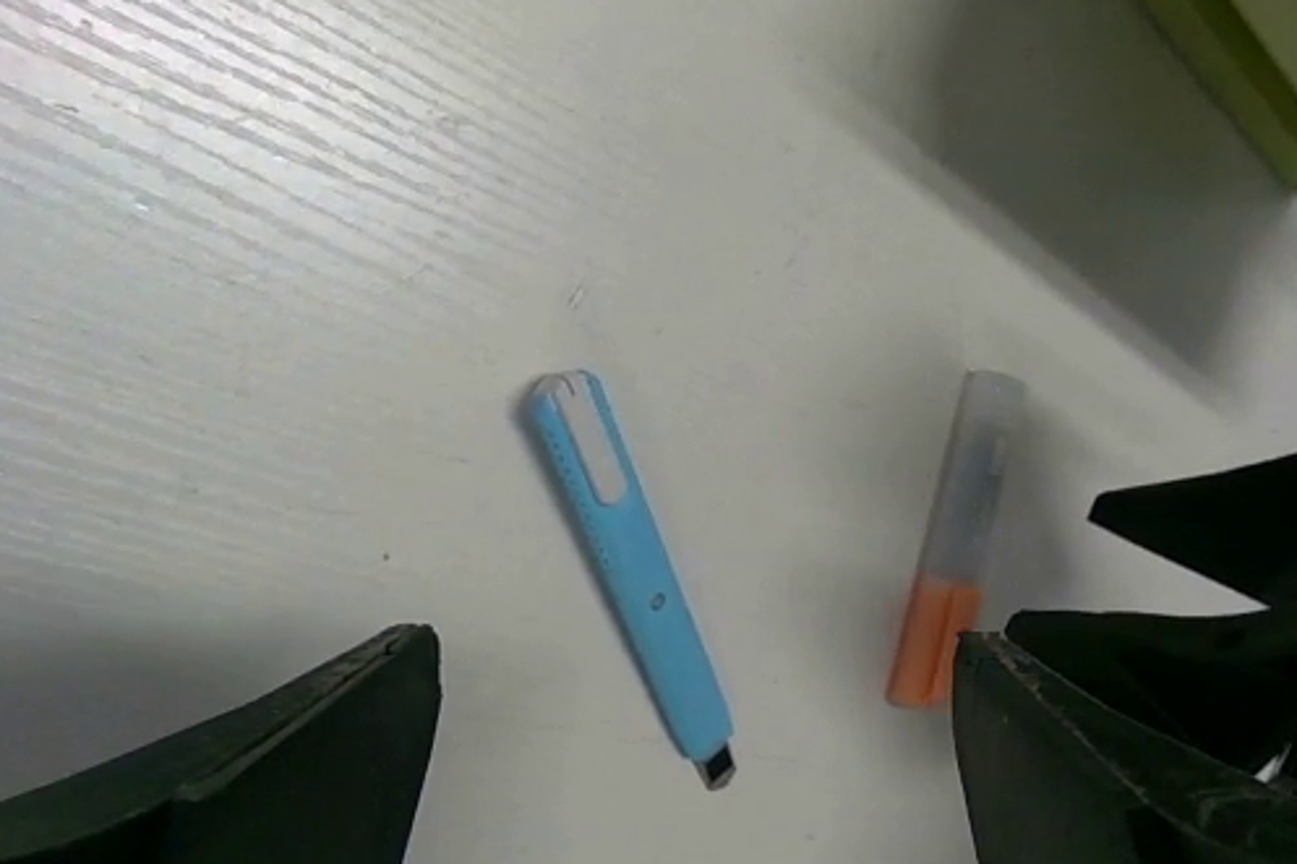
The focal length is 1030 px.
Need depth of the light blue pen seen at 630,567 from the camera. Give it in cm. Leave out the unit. 26.9
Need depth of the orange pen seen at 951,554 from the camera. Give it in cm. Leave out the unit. 35.1
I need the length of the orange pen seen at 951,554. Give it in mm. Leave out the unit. 119
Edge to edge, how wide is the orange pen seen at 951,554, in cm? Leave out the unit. 2.4
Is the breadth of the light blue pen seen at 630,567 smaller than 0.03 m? yep
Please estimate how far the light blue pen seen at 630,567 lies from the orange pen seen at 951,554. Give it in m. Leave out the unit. 0.131
